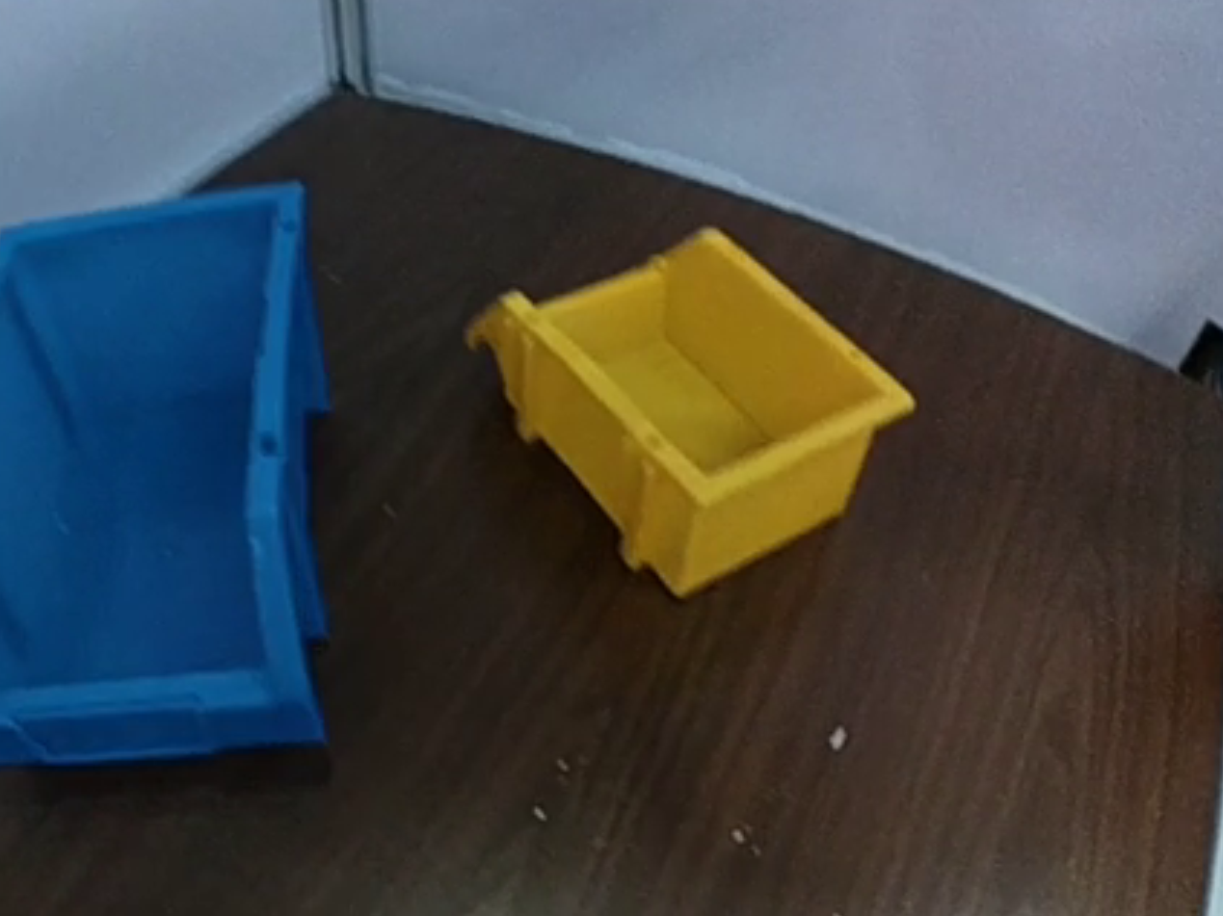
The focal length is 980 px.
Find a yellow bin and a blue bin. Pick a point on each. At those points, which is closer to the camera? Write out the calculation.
Yellow bin: pixel (712, 411), depth: about 48.2 cm
Blue bin: pixel (93, 564), depth: about 41.8 cm
Compare the depths: 41.8 < 48.2
Closer: blue bin
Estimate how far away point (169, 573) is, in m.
0.416
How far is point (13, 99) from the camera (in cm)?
48.0
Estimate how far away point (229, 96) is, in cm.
64.7
